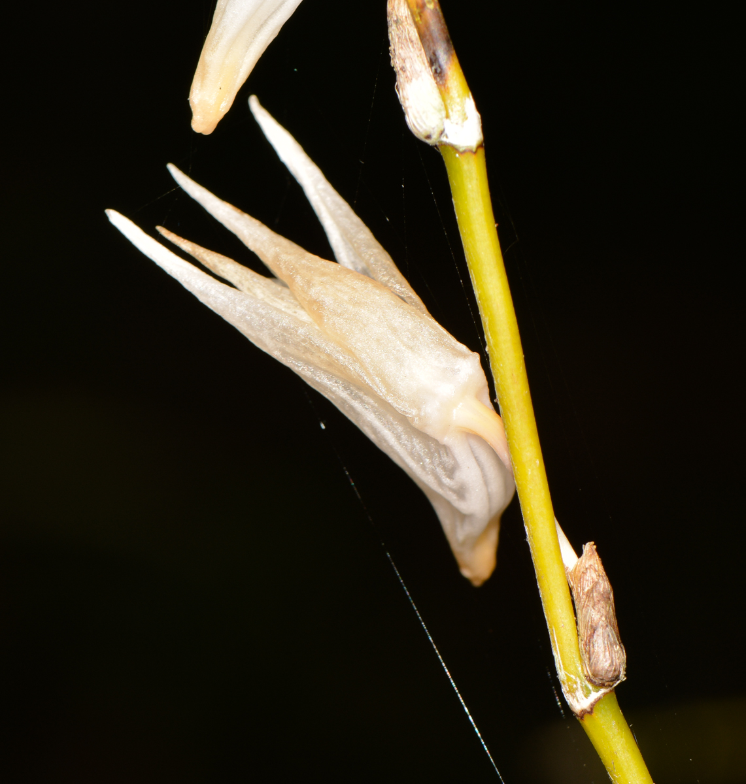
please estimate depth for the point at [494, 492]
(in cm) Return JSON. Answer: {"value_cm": 6.8}
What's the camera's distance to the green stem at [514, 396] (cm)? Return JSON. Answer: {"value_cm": 5.9}
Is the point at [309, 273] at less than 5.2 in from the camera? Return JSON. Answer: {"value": true}
